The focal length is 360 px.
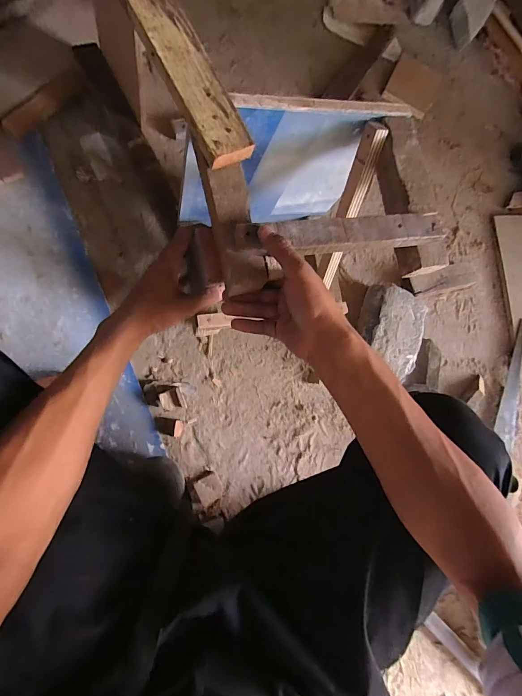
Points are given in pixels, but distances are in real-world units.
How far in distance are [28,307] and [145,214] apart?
272mm

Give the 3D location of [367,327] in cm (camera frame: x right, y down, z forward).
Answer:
(21.5, -4.1, 71.7)

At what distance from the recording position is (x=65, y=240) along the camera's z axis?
0.654 m

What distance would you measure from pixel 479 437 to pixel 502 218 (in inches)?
29.28

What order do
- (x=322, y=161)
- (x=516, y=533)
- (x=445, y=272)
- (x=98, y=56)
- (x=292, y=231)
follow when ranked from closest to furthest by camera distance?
(x=516, y=533), (x=292, y=231), (x=322, y=161), (x=98, y=56), (x=445, y=272)

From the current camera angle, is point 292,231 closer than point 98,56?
Yes

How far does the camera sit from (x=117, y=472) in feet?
1.400

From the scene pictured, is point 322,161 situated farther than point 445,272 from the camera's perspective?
No

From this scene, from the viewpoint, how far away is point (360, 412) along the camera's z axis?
0.328 metres

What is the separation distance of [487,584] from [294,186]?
546mm

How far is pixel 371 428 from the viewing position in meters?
0.325

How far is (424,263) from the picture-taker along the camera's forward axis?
42.3 cm

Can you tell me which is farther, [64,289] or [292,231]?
[64,289]

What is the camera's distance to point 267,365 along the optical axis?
70.9cm

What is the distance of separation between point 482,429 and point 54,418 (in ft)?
1.345

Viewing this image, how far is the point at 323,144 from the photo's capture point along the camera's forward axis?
48.3 cm

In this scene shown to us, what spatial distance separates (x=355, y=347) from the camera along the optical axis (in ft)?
1.035

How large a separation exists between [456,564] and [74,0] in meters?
1.086

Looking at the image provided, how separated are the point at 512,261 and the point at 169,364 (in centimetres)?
83.4

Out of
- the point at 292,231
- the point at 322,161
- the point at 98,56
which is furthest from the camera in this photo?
the point at 98,56

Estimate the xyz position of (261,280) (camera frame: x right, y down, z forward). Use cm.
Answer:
(0.0, -7.1, 37.3)

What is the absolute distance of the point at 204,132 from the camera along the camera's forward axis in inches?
13.72

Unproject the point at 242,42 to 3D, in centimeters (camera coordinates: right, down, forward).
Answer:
(-4.1, -68.9, 80.2)
